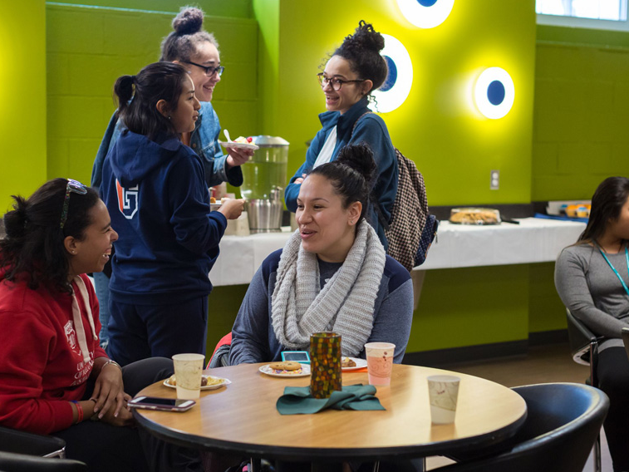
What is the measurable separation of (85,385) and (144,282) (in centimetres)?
56

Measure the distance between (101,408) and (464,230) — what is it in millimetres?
3006

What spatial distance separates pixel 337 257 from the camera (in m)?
2.46

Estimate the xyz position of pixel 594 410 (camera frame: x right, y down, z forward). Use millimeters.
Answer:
(590, 367, 1798)

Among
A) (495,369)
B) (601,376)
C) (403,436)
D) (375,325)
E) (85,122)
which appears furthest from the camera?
(495,369)

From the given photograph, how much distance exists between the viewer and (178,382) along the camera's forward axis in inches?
72.6

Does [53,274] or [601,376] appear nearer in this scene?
[53,274]

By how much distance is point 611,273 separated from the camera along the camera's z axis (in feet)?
11.1

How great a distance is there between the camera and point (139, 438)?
6.79ft

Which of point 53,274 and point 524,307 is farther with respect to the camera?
point 524,307

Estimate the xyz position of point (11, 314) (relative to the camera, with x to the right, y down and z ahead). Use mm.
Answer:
(-677, 175, 1864)

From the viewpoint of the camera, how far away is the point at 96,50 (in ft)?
13.9

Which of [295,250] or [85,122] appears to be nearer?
[295,250]

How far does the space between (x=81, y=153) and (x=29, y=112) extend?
423mm

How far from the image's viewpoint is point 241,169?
3.83m

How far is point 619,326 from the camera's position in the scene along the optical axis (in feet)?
10.6

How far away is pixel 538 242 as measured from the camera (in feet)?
16.4

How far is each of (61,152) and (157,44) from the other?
2.47 ft

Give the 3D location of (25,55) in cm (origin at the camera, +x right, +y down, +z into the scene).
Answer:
(-133, -83, 388)

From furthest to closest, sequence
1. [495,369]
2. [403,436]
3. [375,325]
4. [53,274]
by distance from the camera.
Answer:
[495,369], [375,325], [53,274], [403,436]

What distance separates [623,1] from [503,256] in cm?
251

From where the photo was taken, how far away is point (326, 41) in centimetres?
465

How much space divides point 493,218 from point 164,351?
9.07 feet
